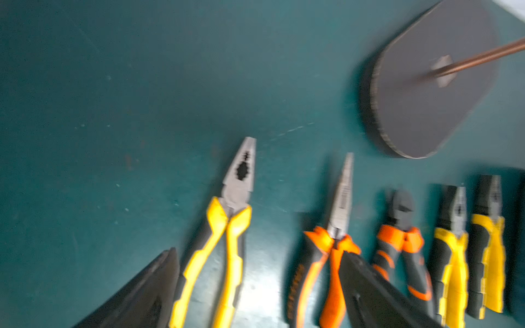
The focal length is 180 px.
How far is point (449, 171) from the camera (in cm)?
23.6
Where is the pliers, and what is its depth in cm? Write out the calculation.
Position in the image: (327, 242)
Edge pixels: (304, 236), (360, 250)
Apparent size = sqrt((360 - 304)^2 + (250 - 236)^2) = 58 px
Actual size ≈ 5.6 cm
Distance from the camera = focal length * actual size / apparent size = 180 * 5.6 / 58 = 17.4 cm
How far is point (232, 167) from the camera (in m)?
0.146
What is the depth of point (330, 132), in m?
0.184
